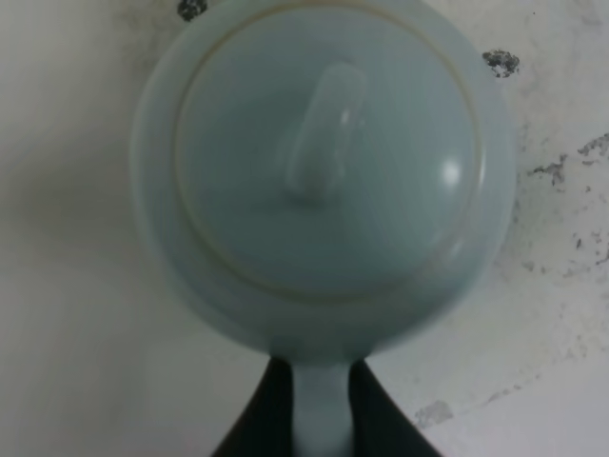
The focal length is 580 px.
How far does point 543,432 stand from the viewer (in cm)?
17.0

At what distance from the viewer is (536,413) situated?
0.557 ft
